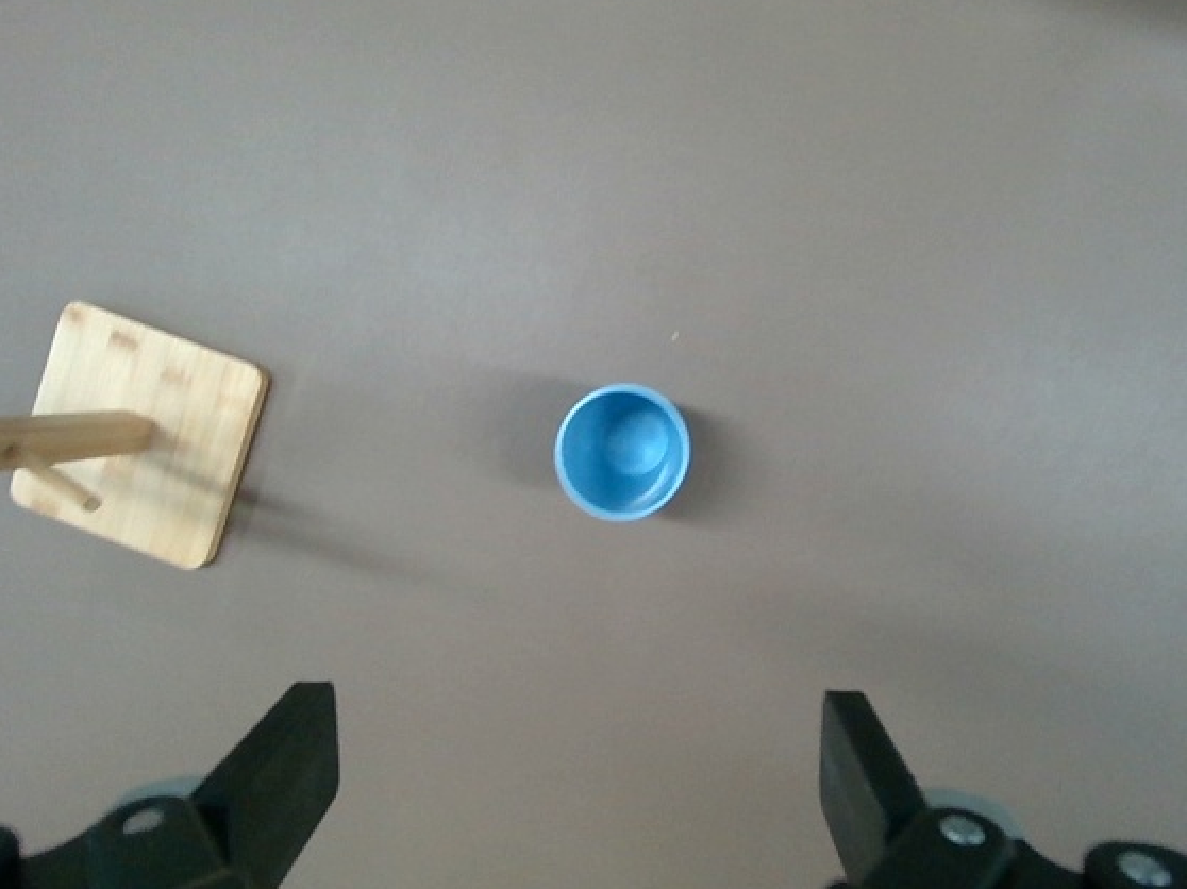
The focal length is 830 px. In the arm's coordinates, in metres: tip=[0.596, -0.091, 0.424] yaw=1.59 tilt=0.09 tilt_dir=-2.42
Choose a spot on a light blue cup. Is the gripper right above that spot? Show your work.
Light blue cup: pixel (622, 445)
Where the gripper would land: (649, 516)
Offset right in the picture ≈ -0.022 m
Offset up in the picture ≈ 0.038 m
Picture right, in the arm's axes = (cos(yaw), sin(yaw)) = (cos(1.59), sin(1.59)) = (-0.019, 1.000)
Picture up, in the arm's axes = (-sin(yaw), cos(yaw)) = (-1.000, -0.019)
Move = offset right × picture right + offset up × picture up = -0.022 × (-0.019, 1.000) + 0.038 × (-1.000, -0.019) = (-0.038, -0.023) m
New position = tip + move = (0.596, -0.091) + (-0.038, -0.023) = (0.558, -0.114) m
Distance to move = √((-0.038)² + (-0.023)²) = 0.044 m
Lined up (within 0.02 m)? 0.044 ≥ 0.02, so no
